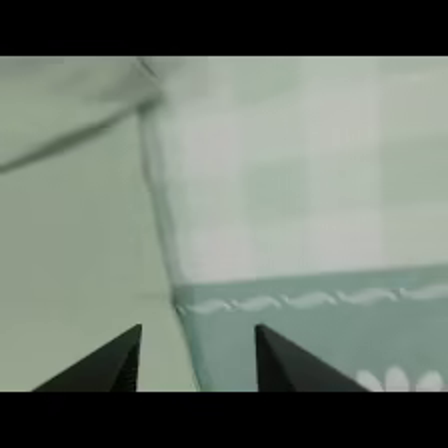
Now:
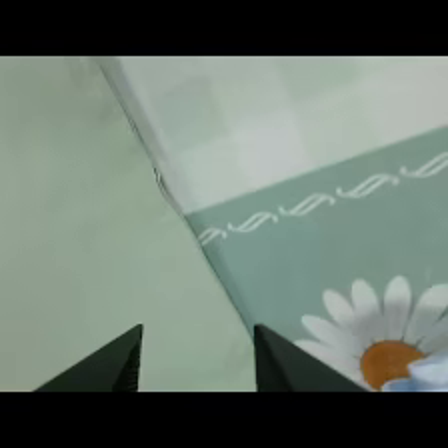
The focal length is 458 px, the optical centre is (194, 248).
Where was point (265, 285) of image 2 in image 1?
hidden
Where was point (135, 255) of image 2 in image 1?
[197, 309]
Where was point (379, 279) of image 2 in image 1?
out of view
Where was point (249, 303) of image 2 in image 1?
hidden
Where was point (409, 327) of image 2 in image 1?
out of view
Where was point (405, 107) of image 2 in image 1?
out of view
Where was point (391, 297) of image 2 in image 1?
out of view
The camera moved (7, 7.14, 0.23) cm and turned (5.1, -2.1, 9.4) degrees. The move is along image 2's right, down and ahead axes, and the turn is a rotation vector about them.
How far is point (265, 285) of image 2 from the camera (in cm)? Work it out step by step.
Same point in image 1: hidden, so can't triangulate
Depth by eye ≈ 31.3 cm
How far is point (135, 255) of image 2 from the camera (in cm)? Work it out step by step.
Same point in image 1: (197, 309)
Lens distortion: small
Corrected for the turn = (197, 309) rotated by (-5.1, 2.1, -9.4) degrees = (227, 348)
Shift in y = 348 - 255 = 93 px
Pixels from centre = 348 - 248 = 100 px
Depth = (focal length × move down - pixels from centre × move ahead) / shift = (458 × 7.14 - 100 × 0.23) / 93 = (3270.12 - 23) / 93 = 3247.12 / 93 = 34.9 cm
